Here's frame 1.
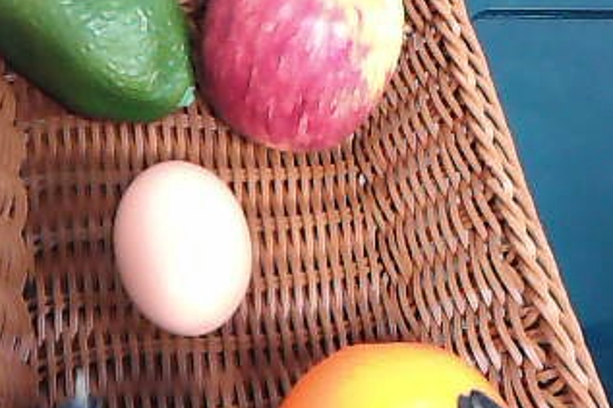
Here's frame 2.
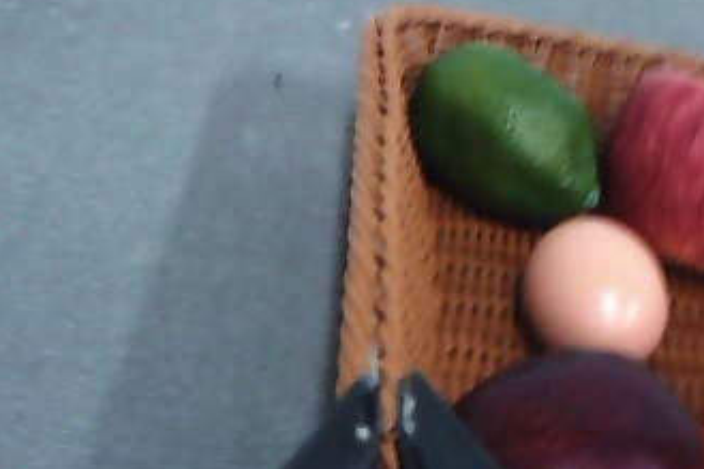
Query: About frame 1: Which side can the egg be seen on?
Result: left
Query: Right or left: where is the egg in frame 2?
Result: right
